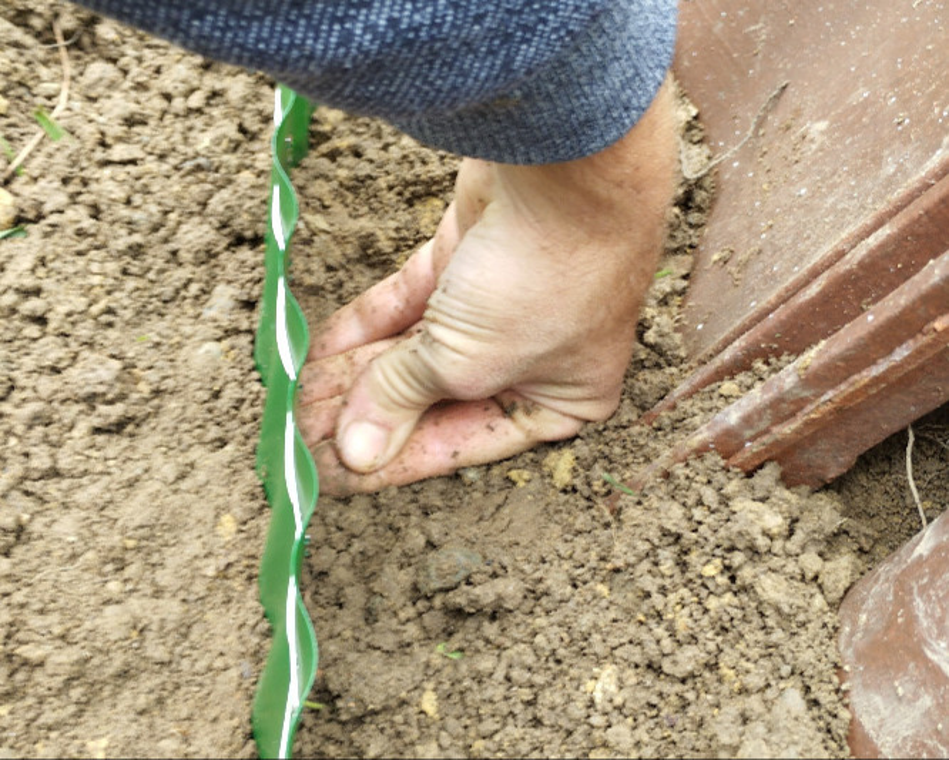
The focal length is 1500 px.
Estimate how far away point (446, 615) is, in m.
0.628
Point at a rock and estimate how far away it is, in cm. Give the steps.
Location: (446, 569)
Endpoints: (416, 585), (478, 553)
Apparent span = √((478 - 416)² + (585 - 553)²) = 70 px
True span ≈ 2.9 cm
Depth = focal length · true span / apparent span = 1500 · 2.9 / 70 = 62.1 cm
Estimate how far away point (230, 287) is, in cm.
71.5
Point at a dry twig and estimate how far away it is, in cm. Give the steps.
Location: (743, 140)
Endpoints: (687, 180), (788, 83)
Apparent span = √((788 - 687)² + (180 - 83)²) = 140 px
True span ≈ 6.8 cm
Depth = focal length · true span / apparent span = 1500 · 6.8 / 140 = 72.9 cm
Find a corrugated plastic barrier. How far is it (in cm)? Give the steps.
Location: (287, 451)
Endpoints: (281, 86), (281, 753)
Apparent span = 753 - 86 = 667 px
True span ≈ 27.1 cm
Depth = focal length · true span / apparent span = 1500 · 27.1 / 667 = 60.9 cm
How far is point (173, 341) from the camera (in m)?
0.695
